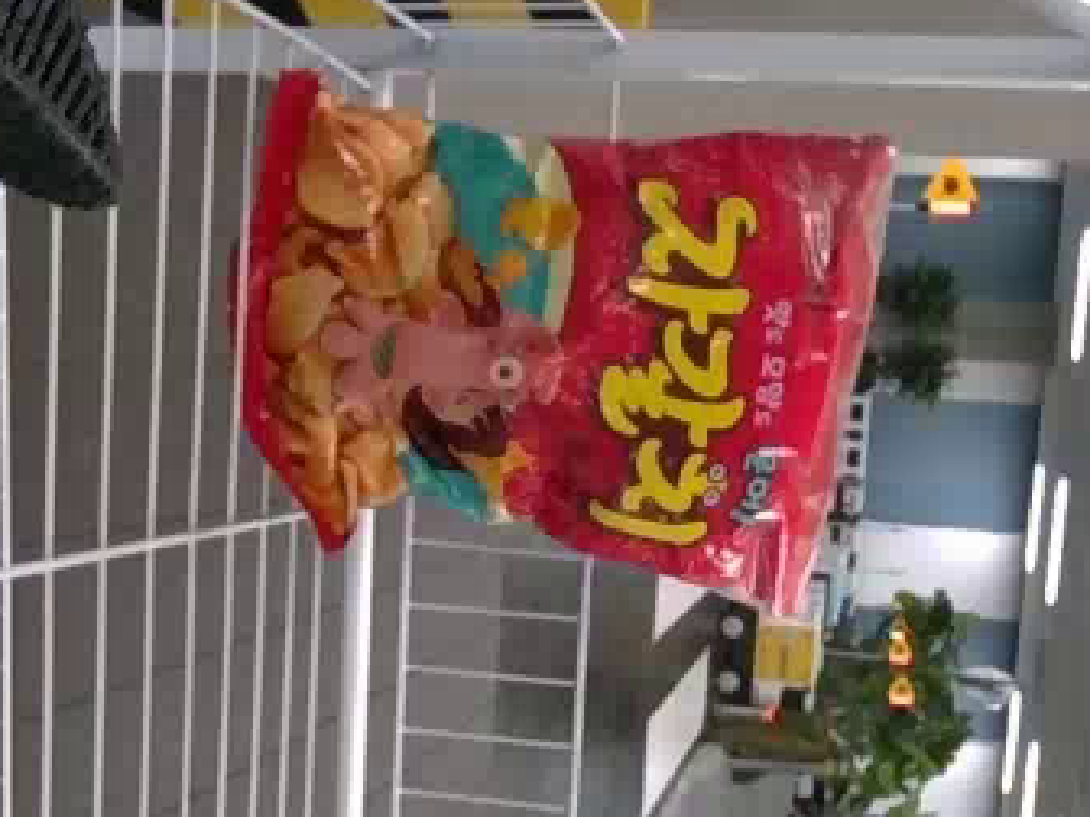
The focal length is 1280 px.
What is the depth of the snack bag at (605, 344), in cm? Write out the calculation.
Physical size: about 21.0 cm
Edges: (251, 296), (852, 378)
Size in pixels = sqrt((852 - 251)^2 + (378 - 296)^2) = 607 px
Depth = focal length * physical size / size in pixels = 1280 * 21.0 / 607 = 44.3 cm
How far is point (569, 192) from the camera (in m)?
0.420
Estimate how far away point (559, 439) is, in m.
0.422
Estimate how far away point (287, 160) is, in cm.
41.0
